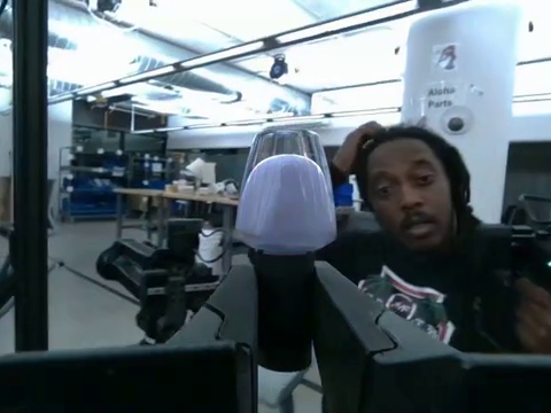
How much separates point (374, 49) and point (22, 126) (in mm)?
4552

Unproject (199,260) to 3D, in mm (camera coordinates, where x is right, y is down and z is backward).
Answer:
(-131, 93, -628)

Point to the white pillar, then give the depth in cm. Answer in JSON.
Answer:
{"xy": [460, 80], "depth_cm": 254.8}

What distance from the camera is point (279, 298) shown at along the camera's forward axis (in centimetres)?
9.1

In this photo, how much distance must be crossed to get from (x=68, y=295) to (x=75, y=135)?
2539 millimetres

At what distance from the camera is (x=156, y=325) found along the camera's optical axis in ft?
1.981

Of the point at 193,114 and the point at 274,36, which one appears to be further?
the point at 193,114

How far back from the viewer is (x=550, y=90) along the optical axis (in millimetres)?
4295

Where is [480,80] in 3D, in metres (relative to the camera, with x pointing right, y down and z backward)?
(1.345, -0.829, -2.533)

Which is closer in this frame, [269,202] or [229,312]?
[229,312]

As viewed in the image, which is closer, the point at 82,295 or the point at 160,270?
the point at 160,270

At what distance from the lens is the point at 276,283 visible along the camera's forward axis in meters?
0.091

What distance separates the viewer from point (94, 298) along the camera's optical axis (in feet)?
11.387

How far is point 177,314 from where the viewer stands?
0.594 metres

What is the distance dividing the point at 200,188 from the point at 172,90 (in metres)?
1.678

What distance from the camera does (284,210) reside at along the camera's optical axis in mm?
92

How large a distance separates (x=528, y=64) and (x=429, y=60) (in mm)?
2471

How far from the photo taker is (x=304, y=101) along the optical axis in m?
5.364

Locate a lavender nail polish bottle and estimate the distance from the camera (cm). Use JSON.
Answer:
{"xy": [285, 218], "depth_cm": 9.1}

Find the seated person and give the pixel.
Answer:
(409, 264)
